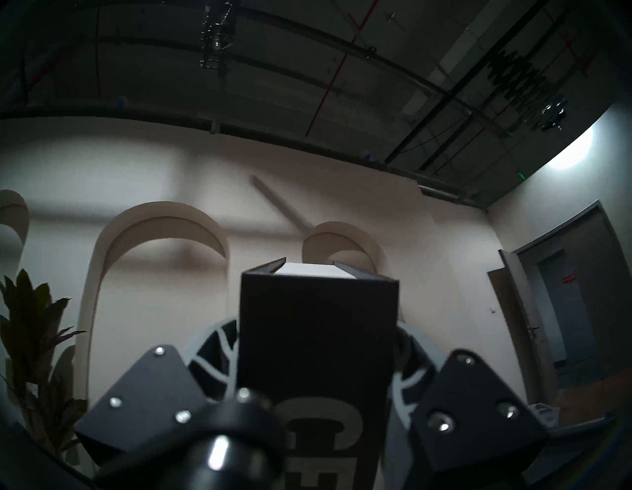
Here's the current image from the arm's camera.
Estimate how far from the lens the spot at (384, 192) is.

Its depth is about 2.49 m.

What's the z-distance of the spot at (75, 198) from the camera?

The depth is 1.26 m.

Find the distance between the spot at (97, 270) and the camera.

1.25 m.

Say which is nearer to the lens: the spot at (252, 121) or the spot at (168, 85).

Closer: the spot at (168, 85)

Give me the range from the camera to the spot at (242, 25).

Around 2.61 m.

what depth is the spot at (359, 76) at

3.39 m or so.

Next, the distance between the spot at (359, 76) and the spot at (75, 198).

Estimated: 3.82 m.

